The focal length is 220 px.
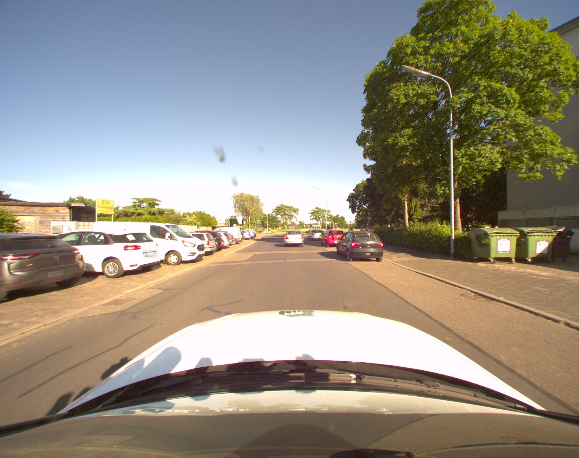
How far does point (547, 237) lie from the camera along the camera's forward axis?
8.56 m

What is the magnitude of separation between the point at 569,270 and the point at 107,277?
1538cm

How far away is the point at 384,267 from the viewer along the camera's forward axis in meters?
8.87

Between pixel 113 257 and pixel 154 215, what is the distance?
2878 cm

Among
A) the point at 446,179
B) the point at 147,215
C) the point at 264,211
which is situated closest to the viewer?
the point at 446,179

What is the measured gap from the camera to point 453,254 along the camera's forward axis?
1014 cm

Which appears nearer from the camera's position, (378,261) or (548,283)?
(548,283)

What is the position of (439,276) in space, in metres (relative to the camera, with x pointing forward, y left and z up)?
(7.06, -4.74, -1.57)

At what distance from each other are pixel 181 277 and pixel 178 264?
2.56 meters

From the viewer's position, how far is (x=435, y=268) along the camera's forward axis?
8355 mm

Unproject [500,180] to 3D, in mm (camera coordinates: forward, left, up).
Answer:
(29109, -27794, 6237)

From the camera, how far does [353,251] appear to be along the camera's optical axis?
1004cm

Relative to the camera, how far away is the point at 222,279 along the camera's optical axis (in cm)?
702

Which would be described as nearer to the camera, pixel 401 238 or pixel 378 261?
pixel 378 261

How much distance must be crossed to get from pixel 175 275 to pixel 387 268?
820 cm

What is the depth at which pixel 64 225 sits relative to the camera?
1175cm

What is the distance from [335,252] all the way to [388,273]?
6717 mm

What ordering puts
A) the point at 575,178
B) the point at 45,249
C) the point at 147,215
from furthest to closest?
the point at 147,215, the point at 575,178, the point at 45,249

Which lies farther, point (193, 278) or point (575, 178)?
point (575, 178)

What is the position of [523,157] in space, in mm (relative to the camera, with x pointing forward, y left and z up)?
(9822, -10411, 3147)

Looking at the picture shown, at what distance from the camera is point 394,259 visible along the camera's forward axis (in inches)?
430

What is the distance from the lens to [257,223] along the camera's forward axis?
74.6 m

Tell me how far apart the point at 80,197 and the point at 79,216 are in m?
14.4
